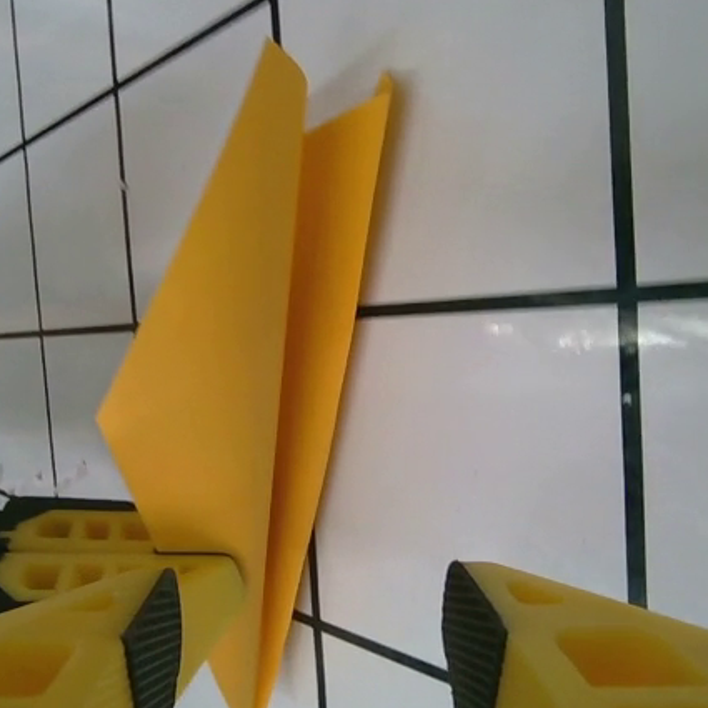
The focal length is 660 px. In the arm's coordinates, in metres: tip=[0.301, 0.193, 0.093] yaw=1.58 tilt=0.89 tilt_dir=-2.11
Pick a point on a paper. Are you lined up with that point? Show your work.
Paper: at (219, 412)
Where the gripper would land, going straight down: (571, 491)
Gap right in the picture: about -0.069 m
Gap up in the picture: about 0.018 m
Picture right, in the arm's axes = (cos(yaw), sin(yaw)) = (cos(1.58), sin(1.58)) = (-0.009, 1.000)
Picture up, in the arm's axes = (-sin(yaw), cos(yaw)) = (-1.000, -0.009)
Move = gap right * picture right + gap up * picture up = -0.069 * (-0.009, 1.000) + 0.018 * (-1.000, -0.009) = (-0.017, -0.069) m
Goal = tip + move = (0.301, 0.193) + (-0.017, -0.069) = (0.284, 0.124) m
Distance to move = sqrt((-0.017)^2 + (-0.069)^2) = 0.071 m
Lined up (within 0.02 m)? 0.071 >= 0.02, so no
